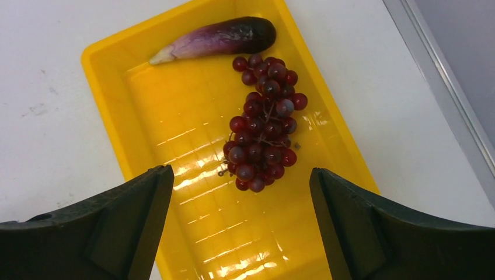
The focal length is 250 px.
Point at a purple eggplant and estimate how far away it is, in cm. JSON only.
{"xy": [243, 35], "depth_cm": 31.2}
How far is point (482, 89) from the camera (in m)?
0.340
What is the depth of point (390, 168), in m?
0.328
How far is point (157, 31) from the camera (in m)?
0.305
